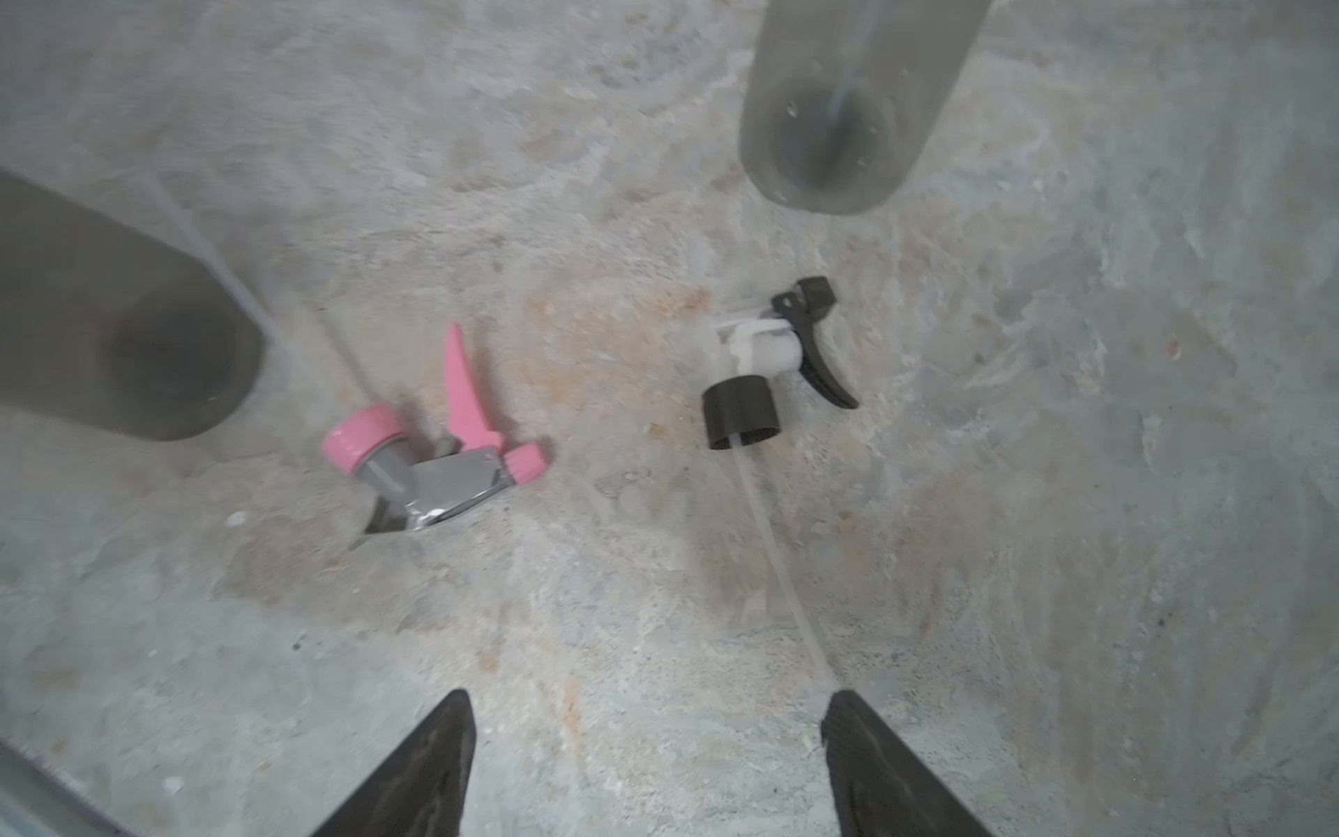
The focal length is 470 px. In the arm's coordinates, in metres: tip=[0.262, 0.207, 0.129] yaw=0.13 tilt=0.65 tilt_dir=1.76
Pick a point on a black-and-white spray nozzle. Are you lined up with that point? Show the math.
Black-and-white spray nozzle: at (769, 344)
Where the gripper would land if lowered straight down: (662, 618)
Error right in the image ~ 0.047 m
Error up in the image ~ 0.111 m
Image right, in the arm's axes = (cos(yaw), sin(yaw)) = (cos(0.13), sin(0.13)) = (0.992, 0.130)
Image up, in the arm's axes = (-sin(yaw), cos(yaw)) = (-0.130, 0.992)
Move = error right * image right + error up * image up = 0.047 * (0.992, 0.130) + 0.111 * (-0.130, 0.992) = (0.032, 0.116) m
Goal = tip + move = (0.262, 0.207) + (0.032, 0.116) = (0.294, 0.323) m
Distance to move = sqrt(0.032**2 + 0.116**2) = 0.120 m
Lined up (within 0.02 m)? 0.120 >= 0.02, so no
